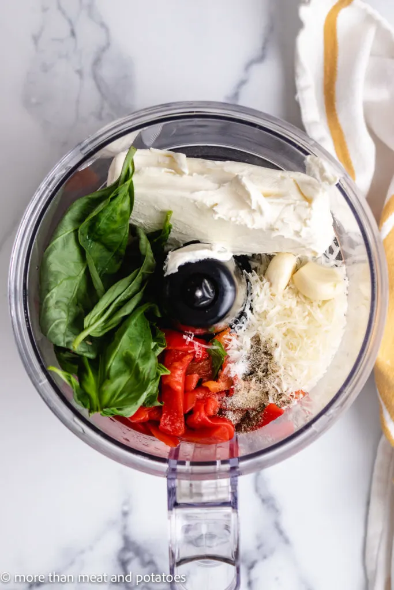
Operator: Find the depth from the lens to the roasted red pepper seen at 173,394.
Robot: 43.1 centimeters.
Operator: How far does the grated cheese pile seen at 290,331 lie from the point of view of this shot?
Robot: 43.9 centimeters.
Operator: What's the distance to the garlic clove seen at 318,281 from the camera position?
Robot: 43.1 centimeters.
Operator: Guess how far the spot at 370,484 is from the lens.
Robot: 49.8 centimeters.
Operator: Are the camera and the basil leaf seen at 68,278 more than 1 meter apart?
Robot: No.
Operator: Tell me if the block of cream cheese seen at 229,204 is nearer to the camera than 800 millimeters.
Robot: Yes.
